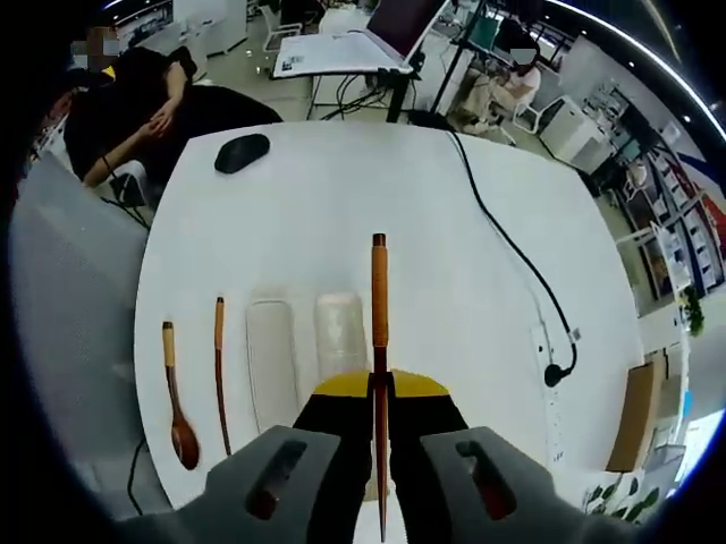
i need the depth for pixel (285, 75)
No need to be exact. 0.30 meters
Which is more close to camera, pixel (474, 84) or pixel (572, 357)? pixel (572, 357)
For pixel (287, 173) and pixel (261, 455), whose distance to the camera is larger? pixel (287, 173)
